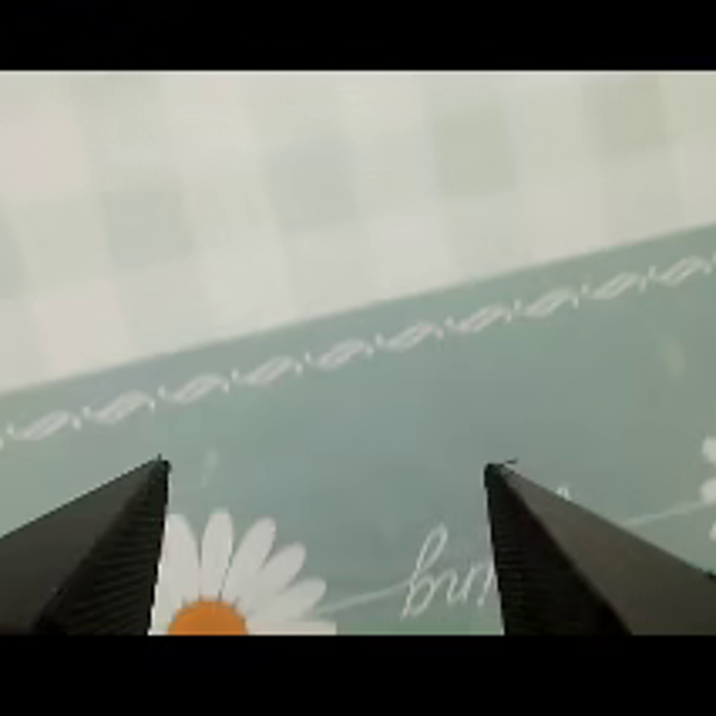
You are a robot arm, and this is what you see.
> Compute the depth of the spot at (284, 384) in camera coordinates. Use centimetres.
38.0 centimetres
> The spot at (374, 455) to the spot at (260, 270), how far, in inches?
4.1 inches
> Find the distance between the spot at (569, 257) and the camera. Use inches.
15.7 inches
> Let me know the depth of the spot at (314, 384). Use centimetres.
38.2 centimetres
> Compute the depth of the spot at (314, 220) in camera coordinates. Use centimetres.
37.8 centimetres
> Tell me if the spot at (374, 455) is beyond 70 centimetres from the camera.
no
